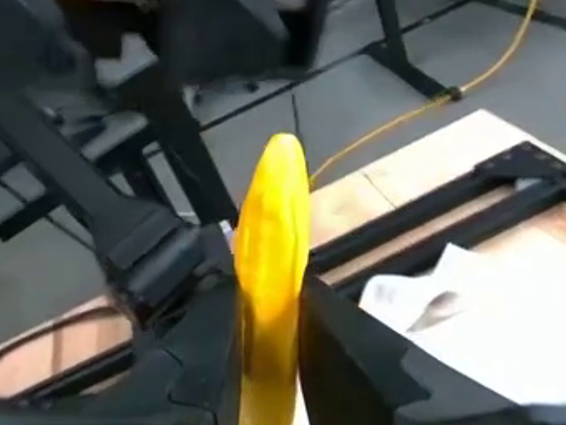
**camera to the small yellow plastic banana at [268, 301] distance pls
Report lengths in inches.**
3.8in

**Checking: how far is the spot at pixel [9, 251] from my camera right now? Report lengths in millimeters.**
2547mm

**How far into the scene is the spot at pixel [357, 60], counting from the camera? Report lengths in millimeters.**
2827mm

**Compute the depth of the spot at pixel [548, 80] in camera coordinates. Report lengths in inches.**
84.9in

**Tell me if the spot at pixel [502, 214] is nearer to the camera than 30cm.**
no

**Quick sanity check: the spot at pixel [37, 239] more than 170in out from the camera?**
no

